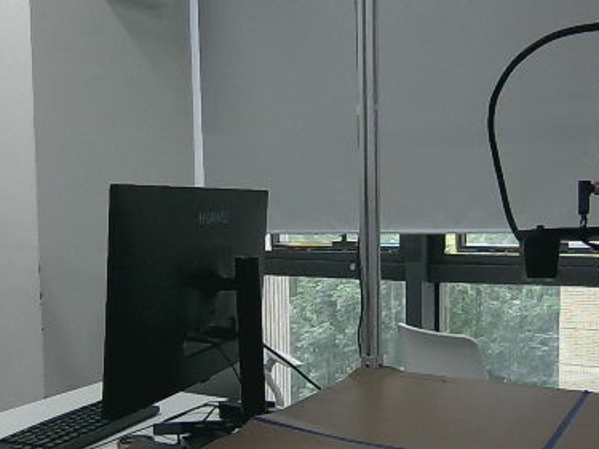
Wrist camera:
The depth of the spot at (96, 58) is 2.49 metres.
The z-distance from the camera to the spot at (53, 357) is 2.27 metres.
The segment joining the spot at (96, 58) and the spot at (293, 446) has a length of 1.87 metres.
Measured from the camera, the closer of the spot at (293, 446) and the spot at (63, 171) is the spot at (293, 446).
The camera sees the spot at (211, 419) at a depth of 1.35 metres.
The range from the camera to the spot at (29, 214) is 2.26 metres.
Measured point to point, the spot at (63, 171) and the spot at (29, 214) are 0.18 metres apart.
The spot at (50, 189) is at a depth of 2.29 metres.
